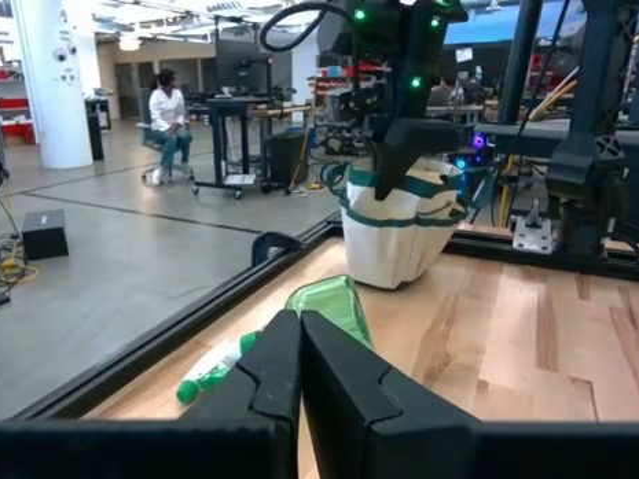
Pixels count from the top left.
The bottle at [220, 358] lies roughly 30.9 cm from the fingertips.
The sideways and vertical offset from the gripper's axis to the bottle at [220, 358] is 4.7 cm to the left and 17.5 cm down.
